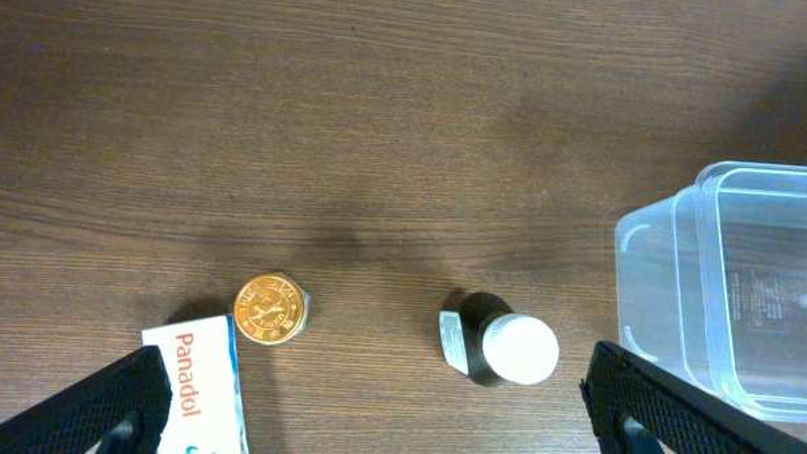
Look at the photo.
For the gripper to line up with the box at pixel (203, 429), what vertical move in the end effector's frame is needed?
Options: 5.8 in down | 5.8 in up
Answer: 5.8 in down
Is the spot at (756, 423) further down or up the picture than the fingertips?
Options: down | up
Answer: down
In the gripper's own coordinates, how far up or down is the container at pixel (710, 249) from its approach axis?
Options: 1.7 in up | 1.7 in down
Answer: 1.7 in down
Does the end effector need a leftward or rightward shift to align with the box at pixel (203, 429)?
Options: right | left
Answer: left
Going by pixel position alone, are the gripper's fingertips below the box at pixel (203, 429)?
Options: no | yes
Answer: no
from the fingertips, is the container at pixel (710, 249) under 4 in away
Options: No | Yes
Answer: No
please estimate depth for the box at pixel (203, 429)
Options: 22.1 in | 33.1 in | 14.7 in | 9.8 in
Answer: 9.8 in
